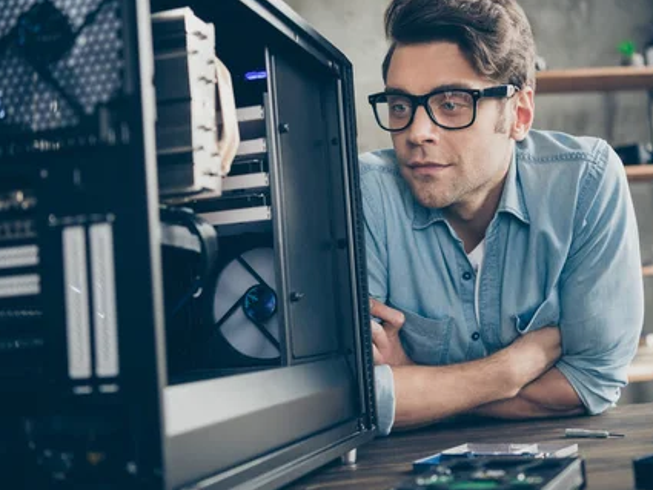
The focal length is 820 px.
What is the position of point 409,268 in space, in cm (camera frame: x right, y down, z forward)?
(15, 4, 151)

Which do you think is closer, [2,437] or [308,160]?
[2,437]

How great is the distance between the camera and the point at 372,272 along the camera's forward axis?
1.53 meters

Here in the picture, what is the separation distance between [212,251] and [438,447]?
0.40 meters

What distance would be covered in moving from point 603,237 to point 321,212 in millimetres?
761

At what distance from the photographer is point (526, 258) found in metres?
1.45

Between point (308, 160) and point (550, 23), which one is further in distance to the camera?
point (550, 23)

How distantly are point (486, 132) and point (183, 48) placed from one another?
960 mm

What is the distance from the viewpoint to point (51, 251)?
0.49 metres

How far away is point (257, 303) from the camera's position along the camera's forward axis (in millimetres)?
794

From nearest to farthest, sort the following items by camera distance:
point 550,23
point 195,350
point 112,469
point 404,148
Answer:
1. point 112,469
2. point 195,350
3. point 404,148
4. point 550,23

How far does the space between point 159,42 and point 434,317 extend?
989 millimetres

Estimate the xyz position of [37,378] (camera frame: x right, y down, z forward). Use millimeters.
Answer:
(-169, 78, 490)

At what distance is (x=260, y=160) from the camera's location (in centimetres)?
77

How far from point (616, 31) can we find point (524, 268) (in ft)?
9.01

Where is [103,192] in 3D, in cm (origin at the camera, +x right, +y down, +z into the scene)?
(-13, -3, 47)

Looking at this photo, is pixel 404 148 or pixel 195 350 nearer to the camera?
pixel 195 350

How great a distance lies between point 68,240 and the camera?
1.58 ft

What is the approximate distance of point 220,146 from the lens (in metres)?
0.69

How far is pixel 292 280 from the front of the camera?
0.76 m

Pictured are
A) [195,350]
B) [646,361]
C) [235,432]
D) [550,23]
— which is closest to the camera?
[235,432]

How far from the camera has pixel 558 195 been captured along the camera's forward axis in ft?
4.85

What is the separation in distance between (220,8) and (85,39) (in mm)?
210
